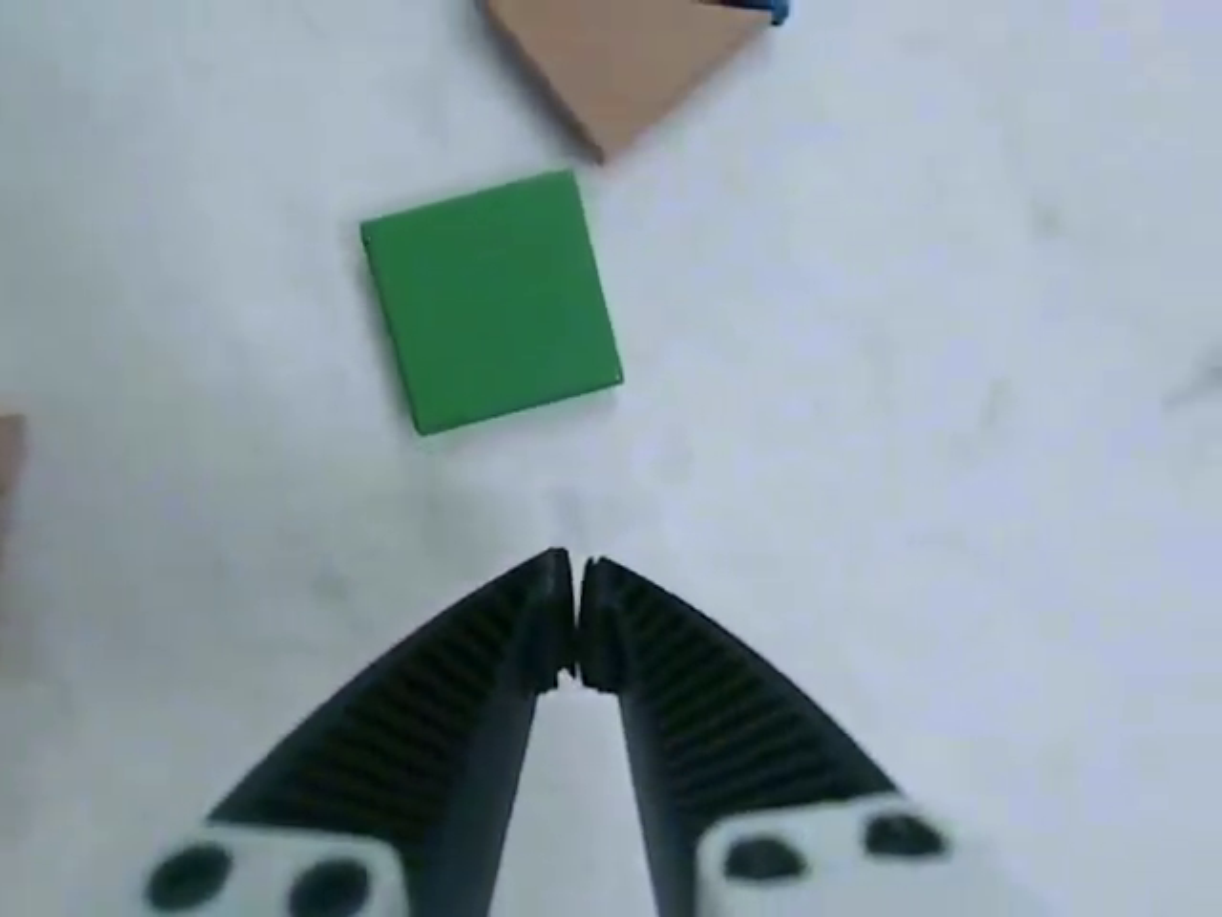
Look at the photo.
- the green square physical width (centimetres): 3.5
